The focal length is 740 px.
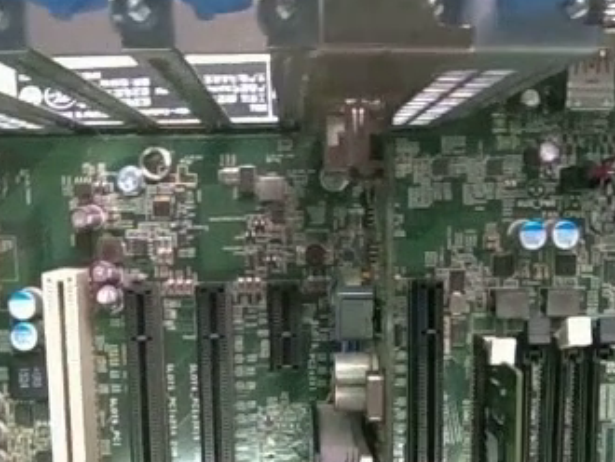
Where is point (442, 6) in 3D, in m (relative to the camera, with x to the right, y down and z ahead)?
(0.019, -0.031, 0.104)

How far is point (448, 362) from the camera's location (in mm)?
215

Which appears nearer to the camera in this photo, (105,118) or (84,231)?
(105,118)

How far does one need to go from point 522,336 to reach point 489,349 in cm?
1.2

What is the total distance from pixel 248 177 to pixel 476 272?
7.2 cm

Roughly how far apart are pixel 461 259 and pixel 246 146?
0.070 metres

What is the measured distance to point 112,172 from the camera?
0.212 metres

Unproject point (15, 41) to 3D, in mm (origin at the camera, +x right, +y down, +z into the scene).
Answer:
(-41, -26, 106)

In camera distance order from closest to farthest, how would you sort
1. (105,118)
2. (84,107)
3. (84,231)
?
(84,107), (105,118), (84,231)

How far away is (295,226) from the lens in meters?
0.214

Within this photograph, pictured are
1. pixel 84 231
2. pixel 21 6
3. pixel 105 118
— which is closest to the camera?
pixel 21 6

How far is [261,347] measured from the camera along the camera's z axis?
214mm

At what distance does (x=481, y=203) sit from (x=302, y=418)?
82 mm

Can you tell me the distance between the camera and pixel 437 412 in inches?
8.39

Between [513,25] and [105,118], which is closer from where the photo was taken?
[513,25]

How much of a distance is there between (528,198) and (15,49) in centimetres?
15.3

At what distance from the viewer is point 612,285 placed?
216 mm

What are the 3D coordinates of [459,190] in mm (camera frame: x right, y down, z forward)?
(44, -11, 215)

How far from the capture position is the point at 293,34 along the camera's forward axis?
10.7 centimetres

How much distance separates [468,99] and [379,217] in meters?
0.064

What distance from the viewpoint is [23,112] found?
169 millimetres

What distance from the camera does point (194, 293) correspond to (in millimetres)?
210

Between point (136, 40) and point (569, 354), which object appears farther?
point (569, 354)
